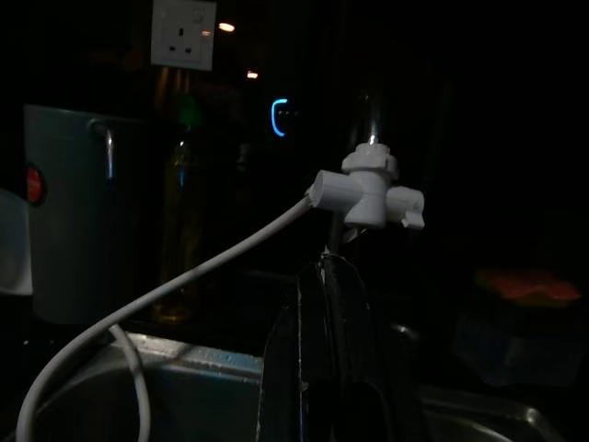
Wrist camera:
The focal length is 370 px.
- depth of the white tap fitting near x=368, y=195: 10 inches.
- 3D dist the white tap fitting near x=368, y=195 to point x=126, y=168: 11 inches.
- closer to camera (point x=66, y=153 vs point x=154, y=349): Point x=66, y=153.
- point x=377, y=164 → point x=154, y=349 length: 13 inches.
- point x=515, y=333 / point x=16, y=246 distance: 25 inches.
